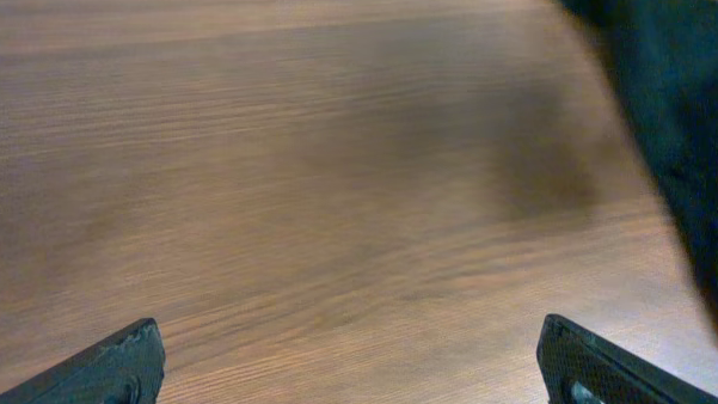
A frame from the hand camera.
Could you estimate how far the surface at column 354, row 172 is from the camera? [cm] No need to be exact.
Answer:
33 centimeters.
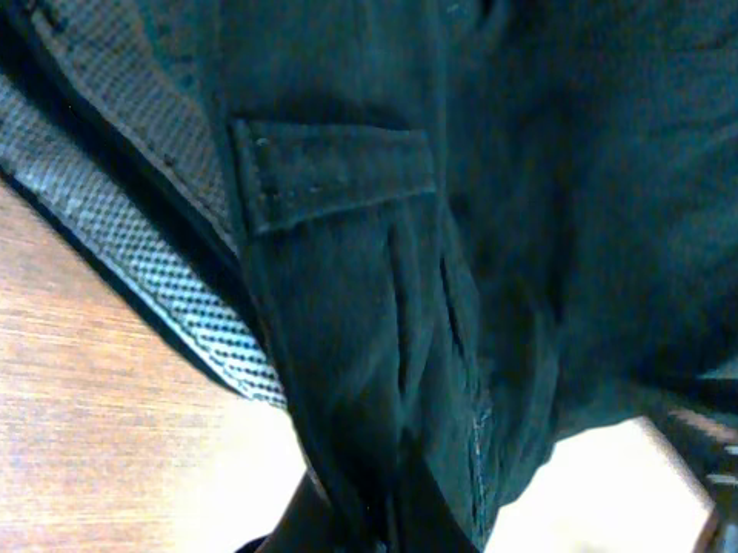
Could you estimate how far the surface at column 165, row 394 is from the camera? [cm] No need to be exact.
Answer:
25 centimeters.
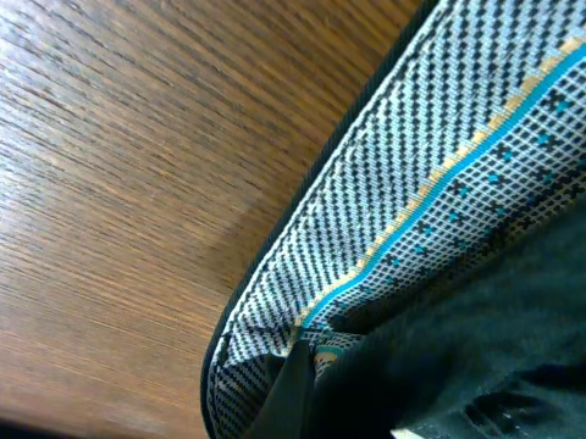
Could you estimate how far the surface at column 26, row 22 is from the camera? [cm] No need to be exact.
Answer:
6 centimeters.
